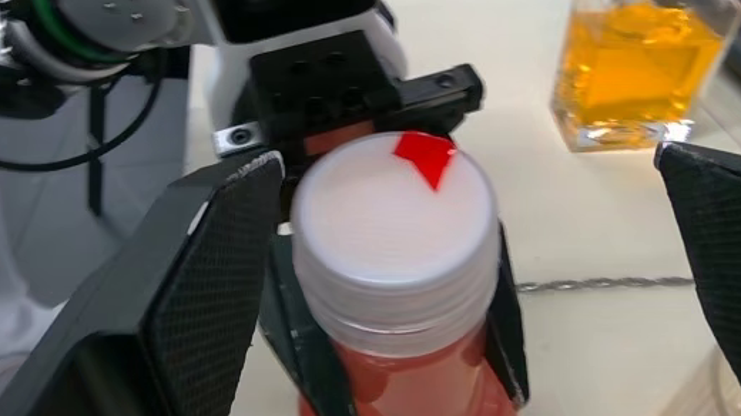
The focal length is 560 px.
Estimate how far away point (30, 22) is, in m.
0.251
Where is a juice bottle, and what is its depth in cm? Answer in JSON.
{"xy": [396, 237], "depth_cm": 10.1}
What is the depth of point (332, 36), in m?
0.154
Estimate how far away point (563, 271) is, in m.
0.316
